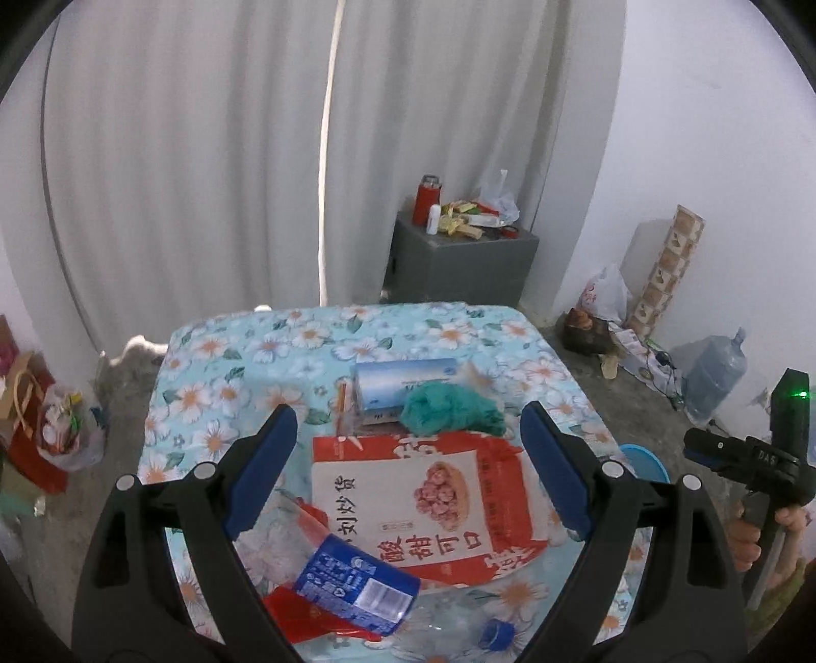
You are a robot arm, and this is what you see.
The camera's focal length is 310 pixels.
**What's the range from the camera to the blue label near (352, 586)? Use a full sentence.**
Relative to the camera, the blue label near (352, 586) sits at a depth of 5.9 in.

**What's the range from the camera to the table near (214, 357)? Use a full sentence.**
Relative to the camera, the table near (214, 357) sits at a depth of 14.9 in.

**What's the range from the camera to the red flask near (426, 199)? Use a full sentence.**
Relative to the camera, the red flask near (426, 199) sits at a depth of 41.7 in.

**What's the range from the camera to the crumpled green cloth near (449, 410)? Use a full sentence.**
Relative to the camera, the crumpled green cloth near (449, 410) sits at a depth of 11.3 in.

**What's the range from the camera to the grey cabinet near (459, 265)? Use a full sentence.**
Relative to the camera, the grey cabinet near (459, 265) sits at a depth of 42.3 in.

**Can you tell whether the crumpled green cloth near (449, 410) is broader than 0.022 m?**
yep

